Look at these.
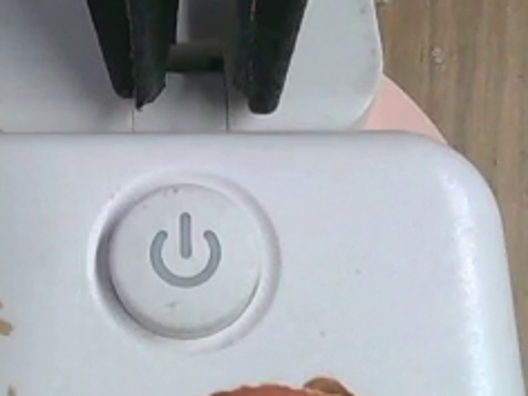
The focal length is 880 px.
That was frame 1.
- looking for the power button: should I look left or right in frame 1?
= left
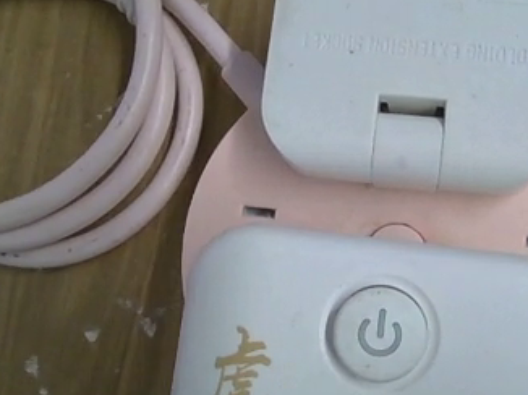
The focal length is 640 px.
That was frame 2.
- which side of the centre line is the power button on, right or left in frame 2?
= right
